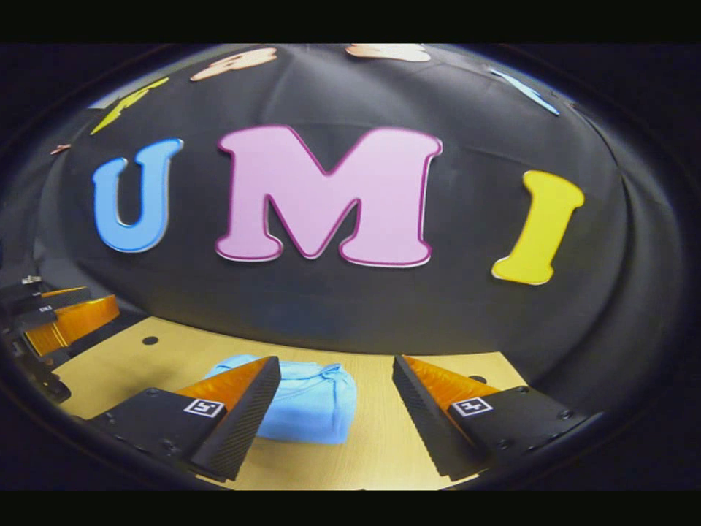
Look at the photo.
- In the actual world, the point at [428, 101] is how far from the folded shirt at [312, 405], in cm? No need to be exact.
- 67 centimeters.
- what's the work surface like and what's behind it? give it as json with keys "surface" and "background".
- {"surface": "light wood-look tabletop", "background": "black fabric with colorful letters"}
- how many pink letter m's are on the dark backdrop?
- there is one pink letter m on the backdrop.
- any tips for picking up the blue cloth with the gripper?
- close the jaws gently on a thick part of the cloth and lift slowly so it doesn't unfold or slip.
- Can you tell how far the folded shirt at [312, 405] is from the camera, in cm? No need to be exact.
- 37 centimeters.
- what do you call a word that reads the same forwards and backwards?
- it's called a palindrome.
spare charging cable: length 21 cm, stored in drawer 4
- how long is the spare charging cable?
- the spare charging cable is 21 cm long.
